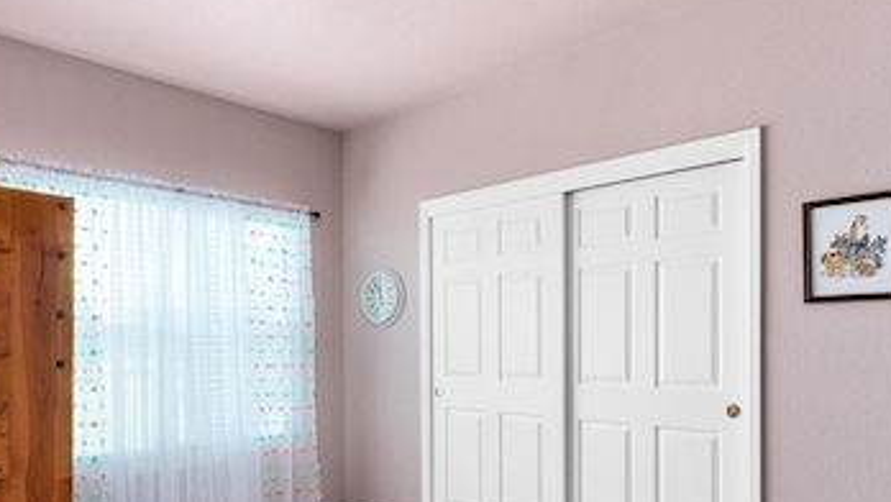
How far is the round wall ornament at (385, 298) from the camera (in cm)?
446.9
